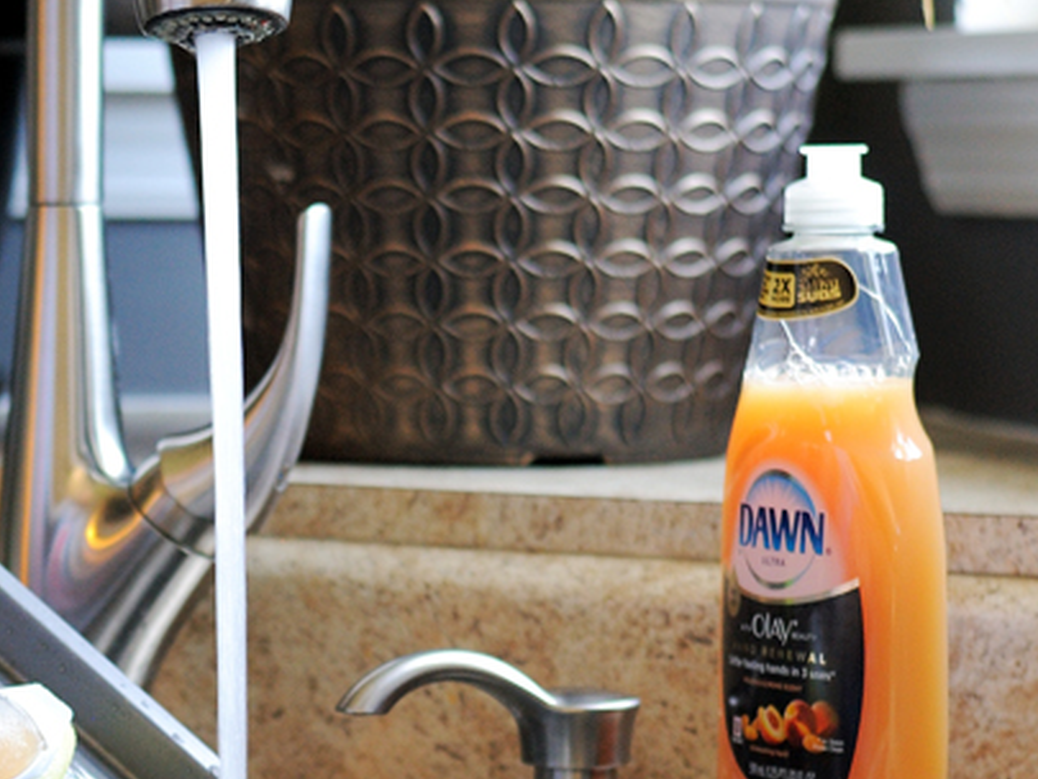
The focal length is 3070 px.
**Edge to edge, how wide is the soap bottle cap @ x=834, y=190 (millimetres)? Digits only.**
30

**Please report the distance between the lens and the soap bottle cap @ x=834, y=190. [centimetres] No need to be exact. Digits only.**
94

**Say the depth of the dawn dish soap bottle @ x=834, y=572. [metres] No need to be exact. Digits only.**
0.95

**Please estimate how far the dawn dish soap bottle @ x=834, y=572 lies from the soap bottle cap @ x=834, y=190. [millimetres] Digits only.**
117

